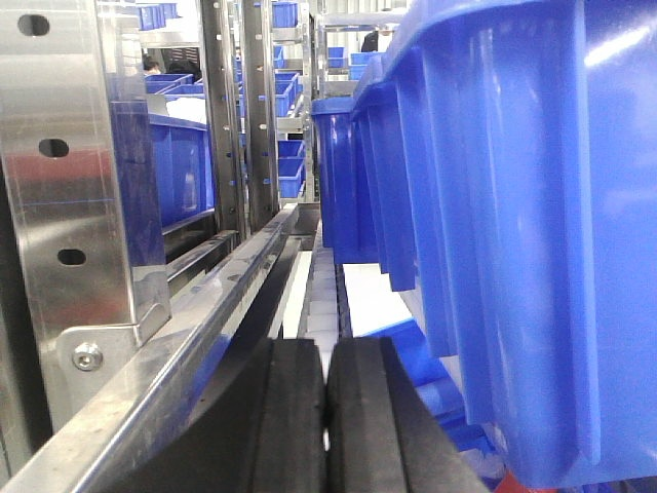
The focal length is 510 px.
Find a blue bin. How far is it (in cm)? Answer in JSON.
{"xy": [181, 148], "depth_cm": 78.3}
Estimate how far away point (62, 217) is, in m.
0.233
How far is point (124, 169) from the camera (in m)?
0.236
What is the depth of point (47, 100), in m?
0.216
